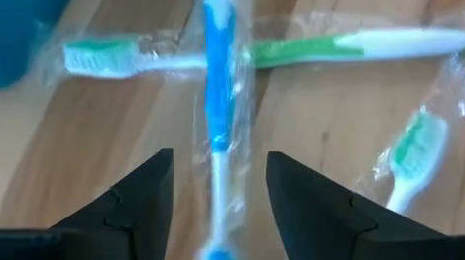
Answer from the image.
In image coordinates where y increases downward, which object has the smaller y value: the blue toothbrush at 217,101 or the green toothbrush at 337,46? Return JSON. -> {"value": "the green toothbrush"}
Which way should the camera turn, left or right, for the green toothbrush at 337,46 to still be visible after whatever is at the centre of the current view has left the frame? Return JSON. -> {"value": "right"}
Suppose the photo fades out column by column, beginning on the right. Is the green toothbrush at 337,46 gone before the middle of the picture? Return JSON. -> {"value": "yes"}
